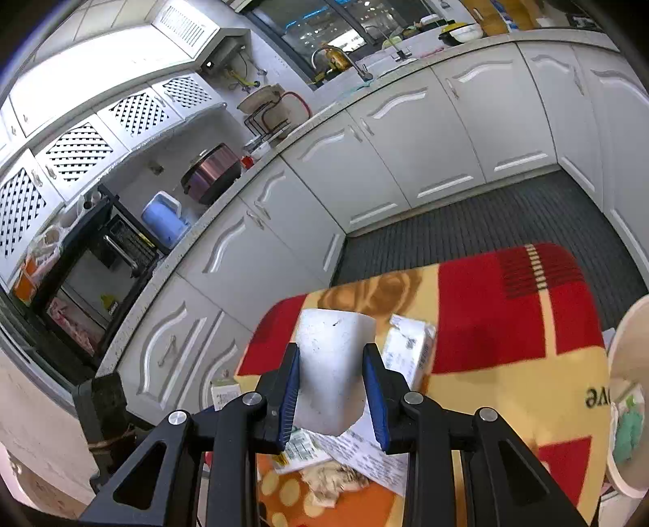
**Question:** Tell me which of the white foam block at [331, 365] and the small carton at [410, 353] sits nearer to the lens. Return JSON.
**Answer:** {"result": "white foam block"}

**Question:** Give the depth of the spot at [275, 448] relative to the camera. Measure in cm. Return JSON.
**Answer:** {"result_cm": 6.2}

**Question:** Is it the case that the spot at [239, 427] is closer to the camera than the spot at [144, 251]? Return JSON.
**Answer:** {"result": true}

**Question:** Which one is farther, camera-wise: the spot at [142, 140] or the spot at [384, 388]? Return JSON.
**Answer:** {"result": "spot at [142, 140]"}

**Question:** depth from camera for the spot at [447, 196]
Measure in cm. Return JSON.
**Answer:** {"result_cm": 115.1}

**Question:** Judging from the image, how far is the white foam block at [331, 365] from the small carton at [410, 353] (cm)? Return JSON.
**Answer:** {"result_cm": 17.0}

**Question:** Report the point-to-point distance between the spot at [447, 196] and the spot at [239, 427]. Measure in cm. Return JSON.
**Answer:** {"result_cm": 138.2}

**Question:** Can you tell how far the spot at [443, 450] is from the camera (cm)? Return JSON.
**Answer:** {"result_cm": 5.0}

